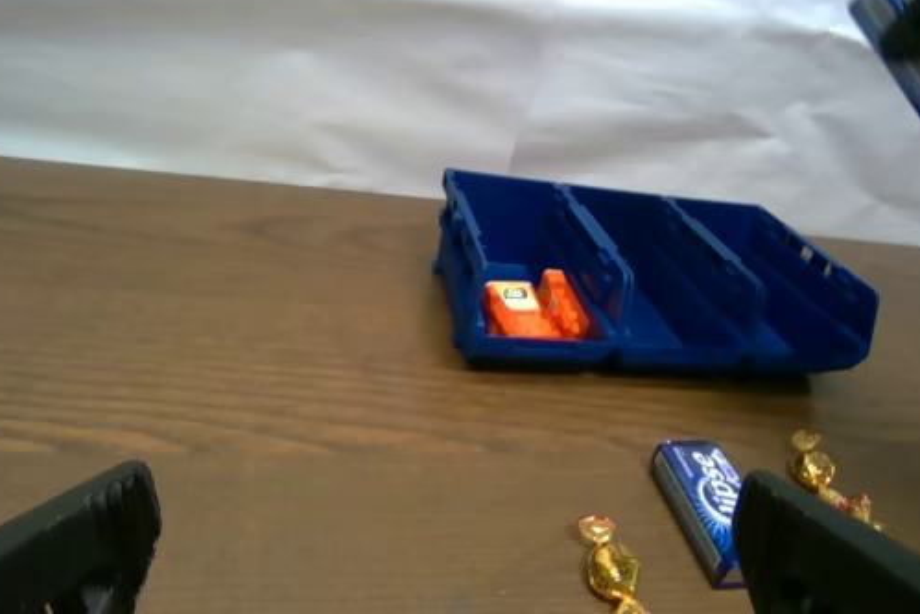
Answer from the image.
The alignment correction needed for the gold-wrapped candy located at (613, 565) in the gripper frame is 7.5 centimetres right and 16.6 centimetres down.
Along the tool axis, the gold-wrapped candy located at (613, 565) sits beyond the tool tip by 12.3 centimetres.
